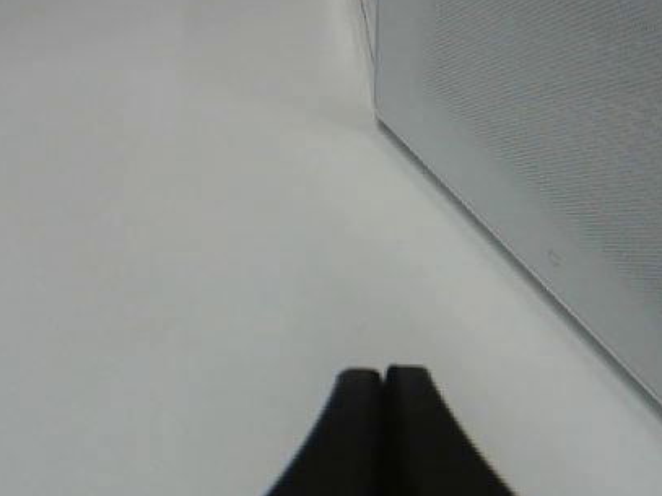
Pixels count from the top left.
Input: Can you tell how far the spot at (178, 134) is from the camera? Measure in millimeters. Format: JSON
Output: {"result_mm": 536}
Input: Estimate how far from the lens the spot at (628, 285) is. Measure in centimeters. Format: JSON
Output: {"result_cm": 38.1}
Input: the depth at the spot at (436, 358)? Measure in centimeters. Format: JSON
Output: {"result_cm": 41.6}
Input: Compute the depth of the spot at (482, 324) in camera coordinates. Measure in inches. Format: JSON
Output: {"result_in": 16.9}
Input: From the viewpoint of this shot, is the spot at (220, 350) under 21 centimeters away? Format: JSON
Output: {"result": false}
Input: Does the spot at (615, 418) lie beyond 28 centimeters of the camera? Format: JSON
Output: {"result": true}
